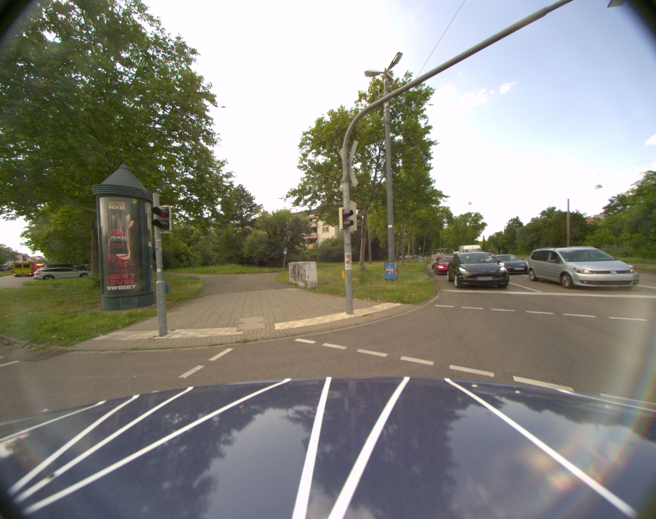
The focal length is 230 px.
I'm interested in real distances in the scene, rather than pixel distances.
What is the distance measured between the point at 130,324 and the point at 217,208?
12001mm

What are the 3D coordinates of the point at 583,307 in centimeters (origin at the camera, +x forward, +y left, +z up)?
(646, -712, -127)

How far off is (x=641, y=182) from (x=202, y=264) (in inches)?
2182

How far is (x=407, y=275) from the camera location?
15572mm

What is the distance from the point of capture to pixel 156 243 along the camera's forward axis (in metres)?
5.13

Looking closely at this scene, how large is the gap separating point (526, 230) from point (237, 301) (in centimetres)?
7184

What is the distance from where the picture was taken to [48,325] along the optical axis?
6434 millimetres

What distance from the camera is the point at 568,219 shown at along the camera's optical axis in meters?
45.5

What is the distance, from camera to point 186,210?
14.2 meters

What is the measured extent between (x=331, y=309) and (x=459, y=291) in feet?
20.7

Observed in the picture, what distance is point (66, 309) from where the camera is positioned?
28.4 ft

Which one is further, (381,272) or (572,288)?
(381,272)

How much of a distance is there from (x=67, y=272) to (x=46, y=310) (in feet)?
87.6

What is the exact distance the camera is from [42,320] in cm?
704

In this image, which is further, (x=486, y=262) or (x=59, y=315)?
(x=486, y=262)

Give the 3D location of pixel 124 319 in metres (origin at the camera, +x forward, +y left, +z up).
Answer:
(7.01, 6.22, -1.75)

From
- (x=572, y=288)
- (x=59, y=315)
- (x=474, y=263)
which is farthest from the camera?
(x=474, y=263)

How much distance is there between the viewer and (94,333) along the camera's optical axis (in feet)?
18.8

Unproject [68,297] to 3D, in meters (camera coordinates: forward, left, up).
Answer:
(11.40, 12.91, -1.75)

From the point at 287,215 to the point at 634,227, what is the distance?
37.4 metres

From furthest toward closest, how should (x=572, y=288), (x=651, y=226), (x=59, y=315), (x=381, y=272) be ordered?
(x=651, y=226), (x=381, y=272), (x=572, y=288), (x=59, y=315)

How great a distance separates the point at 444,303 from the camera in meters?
7.90
